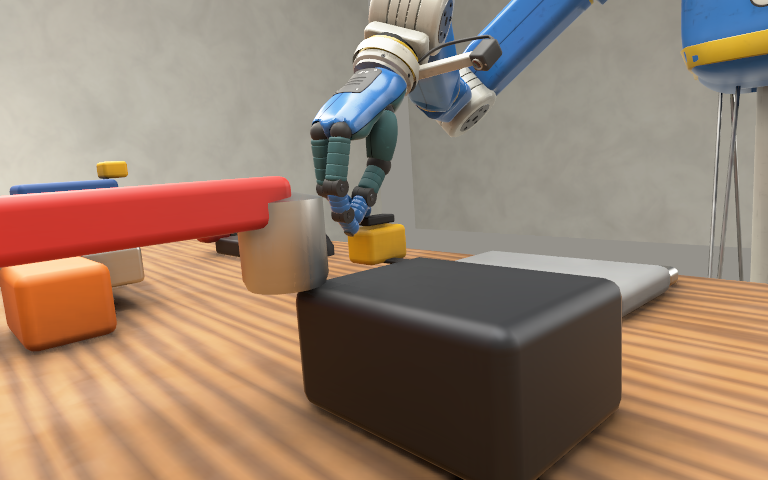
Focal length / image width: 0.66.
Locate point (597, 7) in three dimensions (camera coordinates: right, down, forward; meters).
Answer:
(1.917, -2.088, 4.623)

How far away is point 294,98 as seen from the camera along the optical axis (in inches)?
200.80

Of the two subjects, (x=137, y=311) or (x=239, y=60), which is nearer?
(x=137, y=311)

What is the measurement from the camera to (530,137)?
208.48 inches

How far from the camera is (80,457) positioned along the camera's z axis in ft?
0.709

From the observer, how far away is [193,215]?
0.195 metres

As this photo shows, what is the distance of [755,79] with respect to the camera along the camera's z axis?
2.215ft

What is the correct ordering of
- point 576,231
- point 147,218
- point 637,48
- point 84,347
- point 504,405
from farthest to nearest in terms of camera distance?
point 576,231
point 637,48
point 84,347
point 147,218
point 504,405

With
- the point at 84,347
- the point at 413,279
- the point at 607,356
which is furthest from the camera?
the point at 84,347

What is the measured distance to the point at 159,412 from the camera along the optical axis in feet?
0.830

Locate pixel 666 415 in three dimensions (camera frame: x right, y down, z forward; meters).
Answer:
(0.119, 0.074, 0.218)

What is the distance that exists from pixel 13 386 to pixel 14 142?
4.113 m

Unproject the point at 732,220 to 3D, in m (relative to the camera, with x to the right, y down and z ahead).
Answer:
(2.780, -0.156, 4.106)

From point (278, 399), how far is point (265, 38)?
510.8 centimetres

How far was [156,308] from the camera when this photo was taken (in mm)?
460

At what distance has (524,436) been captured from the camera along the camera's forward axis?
6.51 inches

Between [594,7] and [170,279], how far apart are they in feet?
16.599

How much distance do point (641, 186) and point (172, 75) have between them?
163.60 inches

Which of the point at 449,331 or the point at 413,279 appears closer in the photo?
the point at 449,331

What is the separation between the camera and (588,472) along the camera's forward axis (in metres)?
0.183

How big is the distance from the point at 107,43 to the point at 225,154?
122.6cm

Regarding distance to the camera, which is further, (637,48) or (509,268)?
(637,48)

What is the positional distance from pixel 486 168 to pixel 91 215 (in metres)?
5.766
